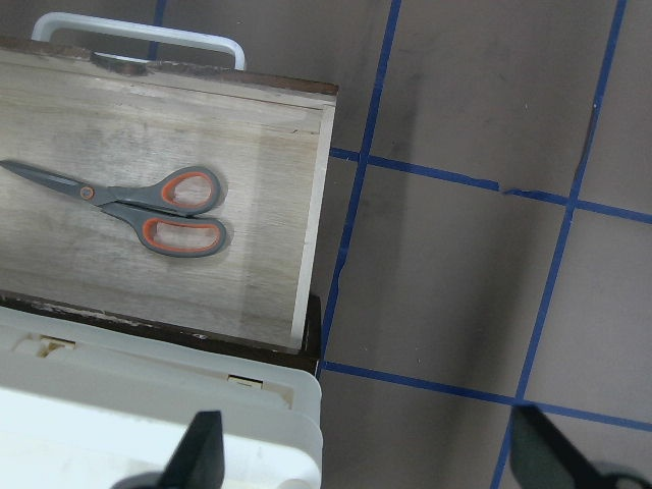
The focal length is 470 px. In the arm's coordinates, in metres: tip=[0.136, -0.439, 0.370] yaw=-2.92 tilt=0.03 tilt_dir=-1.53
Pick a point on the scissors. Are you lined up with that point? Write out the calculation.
Scissors: pixel (159, 211)
Going straight down, the gripper lands at: (338, 276)
Error right in the image ≈ -0.157 m
Error up in the image ≈ 0.074 m
Image right, in the arm's axes = (cos(yaw), sin(yaw)) = (cos(-2.92), sin(-2.92)) = (-0.976, -0.220)
Image up, in the arm's axes = (-sin(yaw), cos(yaw)) = (0.220, -0.976)
Move = error right × image right + error up × image up = -0.157 × (-0.976, -0.220) + 0.074 × (0.220, -0.976) = (0.170, -0.038) m
New position = tip + move = (0.136, -0.439) + (0.170, -0.038) = (0.306, -0.477) m
Distance to move = √(0.170² + (-0.038)²) = 0.174 m
Lined up (within 0.02 m)? 0.174 ≥ 0.02, so no
